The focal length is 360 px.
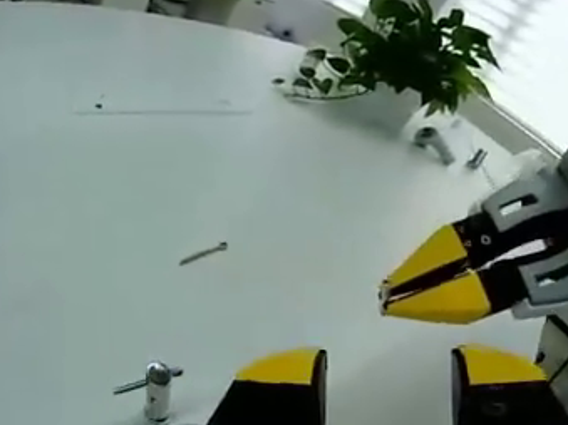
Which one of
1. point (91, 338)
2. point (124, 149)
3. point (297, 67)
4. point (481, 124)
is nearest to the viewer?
point (91, 338)

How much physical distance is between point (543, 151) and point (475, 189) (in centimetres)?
157.1

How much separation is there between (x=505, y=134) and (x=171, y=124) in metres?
2.218

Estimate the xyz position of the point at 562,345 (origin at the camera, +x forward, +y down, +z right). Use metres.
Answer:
(1.635, 0.904, 1.692)

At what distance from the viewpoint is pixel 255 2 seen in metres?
2.850

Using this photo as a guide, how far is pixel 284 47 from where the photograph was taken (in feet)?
3.788

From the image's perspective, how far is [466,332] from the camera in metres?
0.351

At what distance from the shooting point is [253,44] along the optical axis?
1.013 metres

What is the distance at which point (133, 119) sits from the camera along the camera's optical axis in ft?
1.405

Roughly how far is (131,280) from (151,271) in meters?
0.020

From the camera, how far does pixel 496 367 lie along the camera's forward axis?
0.080m

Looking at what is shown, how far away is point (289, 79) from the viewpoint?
839mm

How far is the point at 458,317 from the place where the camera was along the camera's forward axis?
0.477 ft

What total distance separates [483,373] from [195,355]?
201 millimetres

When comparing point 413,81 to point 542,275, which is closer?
point 542,275

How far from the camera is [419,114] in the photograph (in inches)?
47.84

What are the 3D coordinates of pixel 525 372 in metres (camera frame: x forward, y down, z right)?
(0.073, 0.046, 0.062)

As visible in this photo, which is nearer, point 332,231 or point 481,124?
point 332,231

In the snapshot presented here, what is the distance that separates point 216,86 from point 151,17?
18.05 inches

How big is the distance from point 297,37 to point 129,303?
3.534 m

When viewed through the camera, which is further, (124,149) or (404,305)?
(124,149)

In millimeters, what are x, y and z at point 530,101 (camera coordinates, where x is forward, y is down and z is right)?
(1845, -747, 1581)

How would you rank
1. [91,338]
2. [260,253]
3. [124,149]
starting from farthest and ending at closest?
[124,149] > [260,253] > [91,338]
